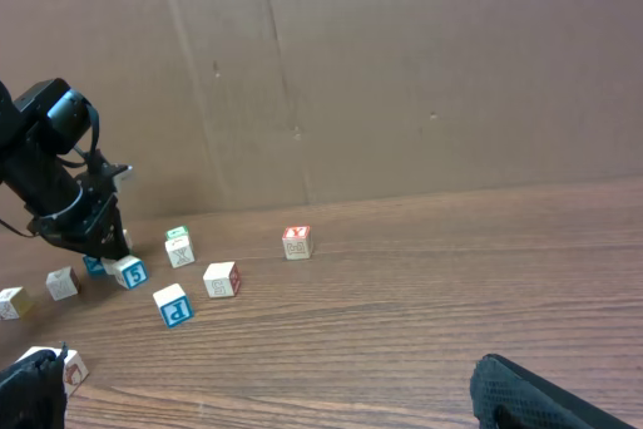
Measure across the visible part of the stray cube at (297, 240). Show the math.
Actual span ≈ 3.9 cm
Endpoints: (295, 227), (300, 258)
Span in the image = √((300 − 295)² + (258 − 227)²) = 31 px
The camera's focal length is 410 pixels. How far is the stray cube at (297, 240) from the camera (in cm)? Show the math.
Distance from the camera = focal length × actual span / span in the image = 410 × 3.9 / 31 = 51.6 cm
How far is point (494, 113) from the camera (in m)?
0.52
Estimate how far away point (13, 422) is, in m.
0.08
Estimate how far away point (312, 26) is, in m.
0.54
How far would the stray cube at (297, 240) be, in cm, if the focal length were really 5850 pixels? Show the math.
Distance from the camera = focal length × actual span / span in the image = 5850 × 3.9 / 31 = 736.0 cm
